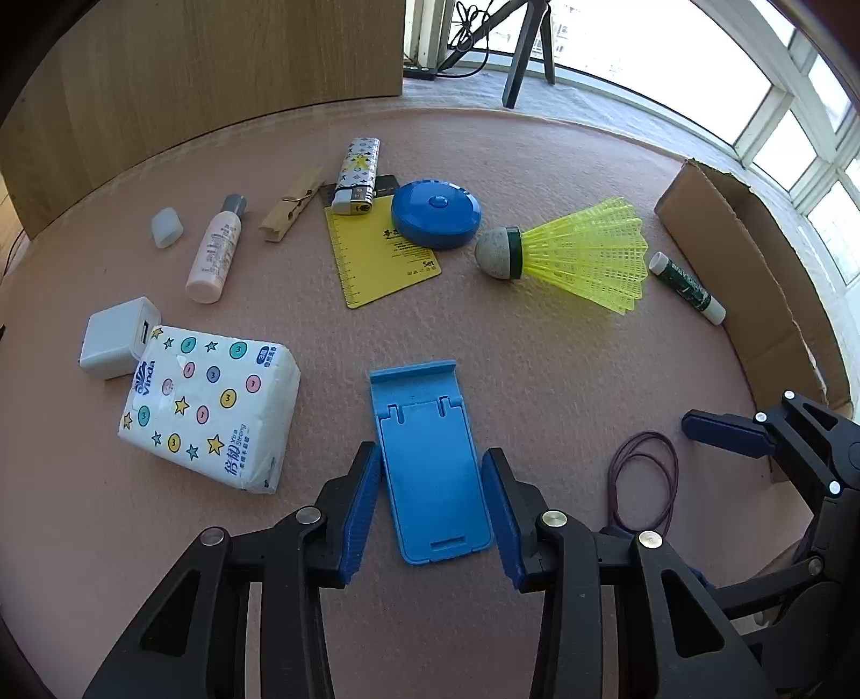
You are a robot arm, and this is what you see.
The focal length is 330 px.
**Which side of centre, right or left, is the only one the yellow shuttlecock is present in? Format: JSON**
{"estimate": "right"}

**If they were matching objects, which would take up more pixels in this wrist-camera shot, the wooden clothespin or the tissue pack? Format: JSON**
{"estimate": "the tissue pack"}

**If a card slides sideways across the lens and the wooden clothespin is still visible after the yellow shuttlecock is hidden, which side did the card come from, right or left? Format: JSON**
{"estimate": "right"}

**Suppose the tissue pack and the green lip balm were aligned directly in front of the lens, one behind the other. Which would be hidden, the green lip balm or the tissue pack? Format: JSON**
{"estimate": "the green lip balm"}

**In image terms, which way, left or right, should the gripper shift to go from the tissue pack over to the yellow card near x=381, y=252? Format: JSON**
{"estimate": "right"}

**Which direction, left or right as seen in the image, should the tissue pack be nudged to get it closer to the lighter? Format: JSON**
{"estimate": "right"}

